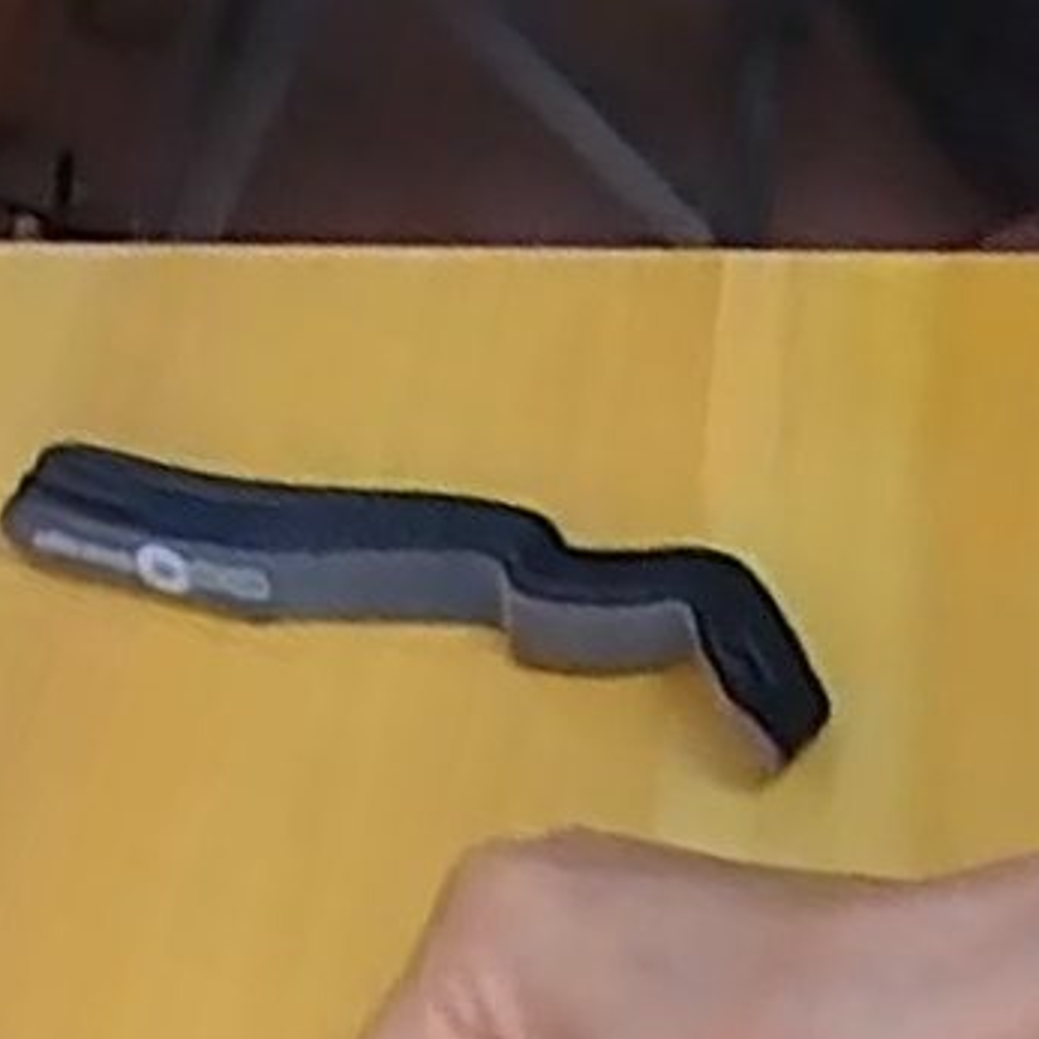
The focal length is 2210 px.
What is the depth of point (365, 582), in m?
0.461
